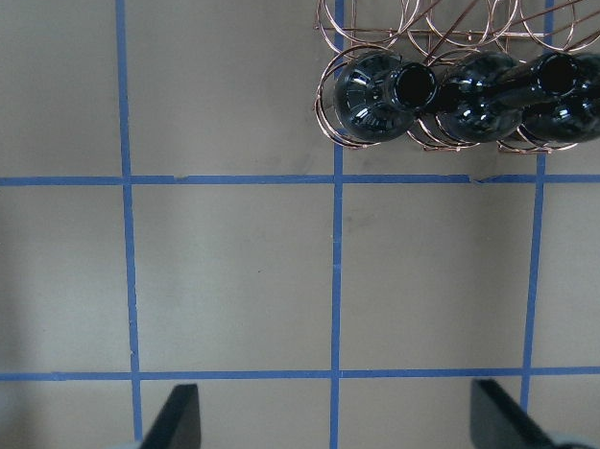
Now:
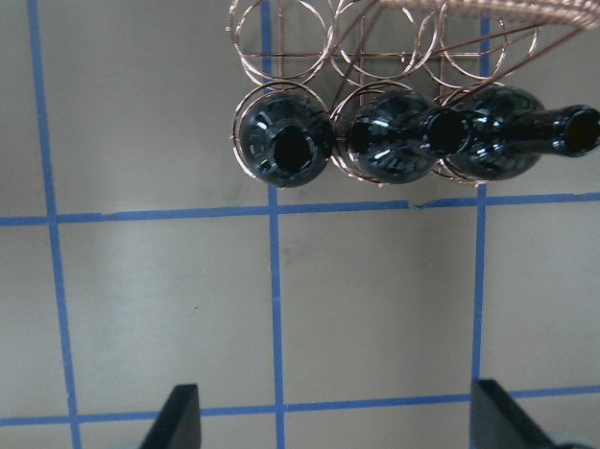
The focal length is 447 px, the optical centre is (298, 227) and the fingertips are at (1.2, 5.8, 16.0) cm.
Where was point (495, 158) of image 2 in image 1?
[576, 120]
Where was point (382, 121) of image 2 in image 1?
[472, 80]
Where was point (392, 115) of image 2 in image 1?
[482, 74]
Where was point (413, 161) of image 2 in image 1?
[498, 120]
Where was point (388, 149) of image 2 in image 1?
[481, 104]
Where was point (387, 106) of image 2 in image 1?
[474, 66]
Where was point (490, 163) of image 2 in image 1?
[570, 125]
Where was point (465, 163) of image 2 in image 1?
[545, 125]
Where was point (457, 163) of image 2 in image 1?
[533, 128]
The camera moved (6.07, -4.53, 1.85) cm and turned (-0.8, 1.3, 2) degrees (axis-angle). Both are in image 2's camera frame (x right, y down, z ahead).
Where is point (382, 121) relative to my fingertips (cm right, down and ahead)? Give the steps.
In image 1: (472, 80)
Lens distortion: small
Corrected for the turn = (472, 80) rotated by (0.8, -1.3, -2) degrees = (456, 69)
Shift in x = 456 - 382 = 74 px
Pixels from centre = 456 - 298 = 158 px
Depth = (focal length * move right - pixels from centre * move ahead) / shift = (447 * 6.07 - 158 * 1.85) / 74 = (2713.29 - 292.3) / 74 = 2420.99 / 74 = 32.7 cm
Right of the camera = (x - centre x) * depth / focal length = (382 - 298) * 32.7 / 447 = 6.1 cm
Down from the camera = (y - centre y) * depth / focal length = (121 - 227) * 32.7 / 447 = -7.8 cm
Offset = (right, down, depth) - fingertips = (6.1, -7.8, 32.7) - (1.2, 5.8, 16.0) = (4.9, -13.6, 16.7) cm
Would closing now pinch that exact spot? no
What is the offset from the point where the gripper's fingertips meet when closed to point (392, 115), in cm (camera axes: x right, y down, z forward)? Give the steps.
In image 1: (482, 74)
Lens distortion: small
Corrected for the turn = (482, 74) rotated by (0.8, -1.3, -2) degrees = (466, 62)
Shift in x = 466 - 392 = 74 px
Pixels from centre = 466 - 298 = 168 px
Depth = (focal length * move right - pixels from centre * move ahead) / shift = (447 * 6.07 - 168 * 1.85) / 74 = (2713.29 - 310.8) / 74 = 2402.49 / 74 = 32.5 cm
Right of the camera = (x - centre x) * depth / focal length = (392 - 298) * 32.5 / 447 = 6.8 cm
Down from the camera = (y - centre y) * depth / focal length = (115 - 227) * 32.5 / 447 = -8.1 cm
Offset = (right, down, depth) - fingertips = (6.8, -8.1, 32.5) - (1.2, 5.8, 16.0) = (5.6, -13.9, 16.5) cm
Would closing now pinch that exact spot? no
